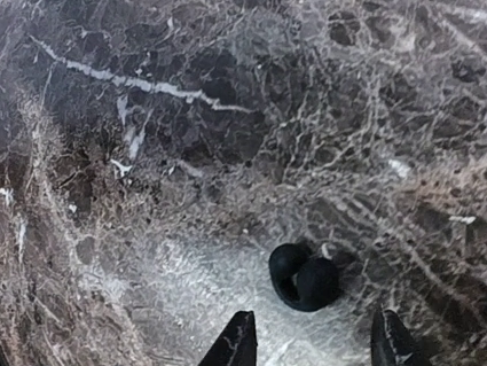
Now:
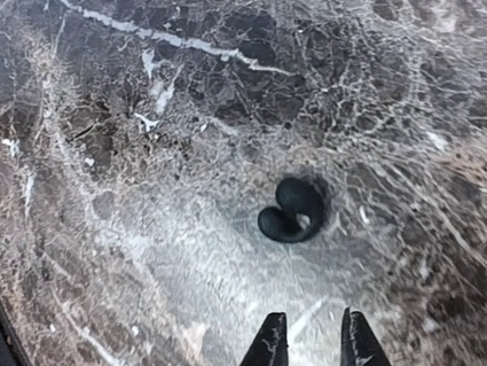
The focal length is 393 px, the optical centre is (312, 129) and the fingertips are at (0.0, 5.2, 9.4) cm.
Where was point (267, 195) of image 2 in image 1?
[231, 236]
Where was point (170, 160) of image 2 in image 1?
[142, 204]
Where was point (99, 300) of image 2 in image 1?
[84, 342]
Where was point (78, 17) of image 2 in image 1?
[62, 68]
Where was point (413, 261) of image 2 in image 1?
[379, 299]
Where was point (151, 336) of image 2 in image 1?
out of view
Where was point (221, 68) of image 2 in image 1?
[186, 110]
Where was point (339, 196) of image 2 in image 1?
[301, 234]
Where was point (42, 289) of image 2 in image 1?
[35, 333]
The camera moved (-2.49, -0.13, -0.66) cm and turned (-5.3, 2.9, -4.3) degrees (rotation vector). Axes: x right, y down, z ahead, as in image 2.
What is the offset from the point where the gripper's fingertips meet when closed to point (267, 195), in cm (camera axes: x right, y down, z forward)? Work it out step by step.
Same point in image 1: (231, 236)
Lens distortion: small
Without the rotation = (231, 236) rotated by (5.3, -2.9, 4.3) degrees = (205, 192)
Parallax in x = 205 - 267 = -62 px
Pixels from centre = 205 - 312 = -107 px
Depth = (focal length * move right - pixels from centre * move ahead) / parallax = (393 * (-2.49) - (-107) * (-0.66)) / (-62) = (-978.57 - 70.62) / (-62) = -1049.19 / (-62) = 16.9 cm
Right of the camera = (x - centre x) * depth / focal length = (267 - 312) * 16.9 / 393 = -1.9 cm
Down from the camera = (y - centre y) * depth / focal length = (195 - 129) * 16.9 / 393 = 2.8 cm
Offset = (right, down, depth) - fingertips = (-1.9, 2.8, 16.9) - (0.0, 5.2, 9.4) = (-1.9, -2.4, 7.5) cm
Would closing now pinch that exact spot? no
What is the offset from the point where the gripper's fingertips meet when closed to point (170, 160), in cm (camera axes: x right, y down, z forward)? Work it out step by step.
Same point in image 1: (142, 204)
Lens distortion: too large to triangulate
Estimated depth: about 18.1 cm
Right of the camera: about -6.8 cm
Down from the camera: about 1.5 cm
Offset = (right, down, depth) - fingertips = (-6.8, 1.5, 18.1) - (0.0, 5.2, 9.4) = (-6.8, -3.7, 8.7) cm
Would closing now pinch that exact spot? no
